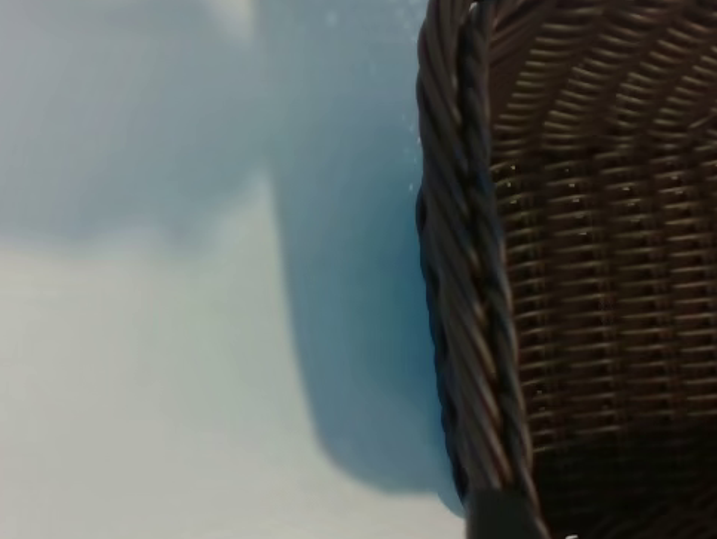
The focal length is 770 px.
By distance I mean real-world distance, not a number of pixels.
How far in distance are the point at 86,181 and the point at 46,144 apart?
0.044 ft

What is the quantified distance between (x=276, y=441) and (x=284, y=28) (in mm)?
115

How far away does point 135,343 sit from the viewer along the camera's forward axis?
0.201m

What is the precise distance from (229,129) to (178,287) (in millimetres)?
45

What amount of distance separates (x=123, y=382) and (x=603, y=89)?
14.7 cm

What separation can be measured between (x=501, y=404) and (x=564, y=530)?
8.9cm

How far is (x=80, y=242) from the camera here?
20.0cm

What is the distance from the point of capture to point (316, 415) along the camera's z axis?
212mm

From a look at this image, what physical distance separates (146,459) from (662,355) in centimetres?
15.0

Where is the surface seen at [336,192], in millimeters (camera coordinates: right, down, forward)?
(-6, -22, 219)

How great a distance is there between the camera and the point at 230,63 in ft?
0.701

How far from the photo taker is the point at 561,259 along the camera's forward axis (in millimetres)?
222

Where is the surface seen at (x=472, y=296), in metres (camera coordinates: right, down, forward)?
(0.022, 0.005, 0.151)

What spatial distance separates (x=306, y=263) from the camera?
0.705ft

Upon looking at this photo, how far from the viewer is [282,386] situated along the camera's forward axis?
0.210 metres

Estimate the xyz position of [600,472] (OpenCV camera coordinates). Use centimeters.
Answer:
(7.0, 5.9, 22.2)

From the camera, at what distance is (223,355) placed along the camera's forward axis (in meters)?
0.207

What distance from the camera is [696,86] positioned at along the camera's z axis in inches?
8.34
